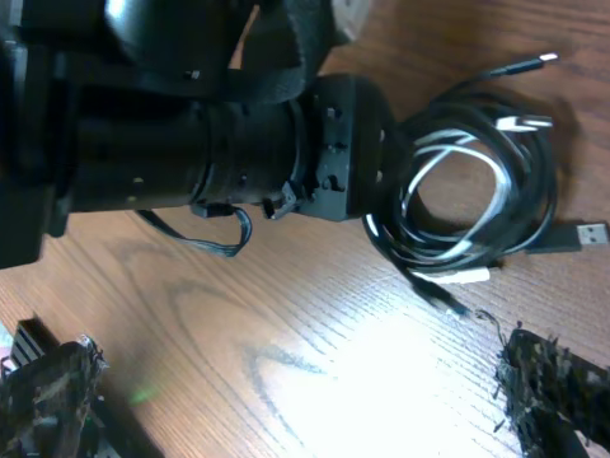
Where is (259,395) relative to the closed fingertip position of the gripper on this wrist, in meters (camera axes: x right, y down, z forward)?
(-0.033, 0.106, 0.253)

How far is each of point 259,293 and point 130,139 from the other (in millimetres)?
239

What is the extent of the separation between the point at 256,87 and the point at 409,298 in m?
0.187

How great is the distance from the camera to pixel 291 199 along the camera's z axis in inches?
7.57

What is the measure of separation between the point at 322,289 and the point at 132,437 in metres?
0.290

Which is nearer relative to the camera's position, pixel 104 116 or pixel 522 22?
pixel 104 116

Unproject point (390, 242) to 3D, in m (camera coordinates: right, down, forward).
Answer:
(0.057, 0.009, 0.279)

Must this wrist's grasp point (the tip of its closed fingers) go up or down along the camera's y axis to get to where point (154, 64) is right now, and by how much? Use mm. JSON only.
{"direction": "up", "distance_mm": 79}

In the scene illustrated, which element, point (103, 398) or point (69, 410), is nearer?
point (69, 410)

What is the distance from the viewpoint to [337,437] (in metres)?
0.310

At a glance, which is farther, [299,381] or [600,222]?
[299,381]

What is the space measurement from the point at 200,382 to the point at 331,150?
29.1 centimetres

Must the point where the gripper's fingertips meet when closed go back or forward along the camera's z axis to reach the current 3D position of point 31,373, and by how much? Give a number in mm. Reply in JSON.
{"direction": "back", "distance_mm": 20}

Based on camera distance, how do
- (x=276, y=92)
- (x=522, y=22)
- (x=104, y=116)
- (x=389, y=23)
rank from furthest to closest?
(x=389, y=23) → (x=522, y=22) → (x=276, y=92) → (x=104, y=116)

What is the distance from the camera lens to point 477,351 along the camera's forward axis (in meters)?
0.262

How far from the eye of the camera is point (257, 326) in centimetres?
35.1

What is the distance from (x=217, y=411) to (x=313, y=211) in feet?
0.860

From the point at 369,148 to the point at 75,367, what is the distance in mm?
141

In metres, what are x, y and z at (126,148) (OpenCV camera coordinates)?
(-0.056, -0.026, 0.127)

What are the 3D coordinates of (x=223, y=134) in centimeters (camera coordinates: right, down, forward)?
(-3.1, -3.6, 15.4)

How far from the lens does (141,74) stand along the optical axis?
0.112 metres

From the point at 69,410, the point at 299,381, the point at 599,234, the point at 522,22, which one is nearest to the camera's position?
the point at 69,410

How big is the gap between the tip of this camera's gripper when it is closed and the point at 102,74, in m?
0.092

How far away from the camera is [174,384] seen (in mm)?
403

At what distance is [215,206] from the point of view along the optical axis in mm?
177

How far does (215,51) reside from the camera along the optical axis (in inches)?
4.64

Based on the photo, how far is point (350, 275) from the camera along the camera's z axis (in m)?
0.308
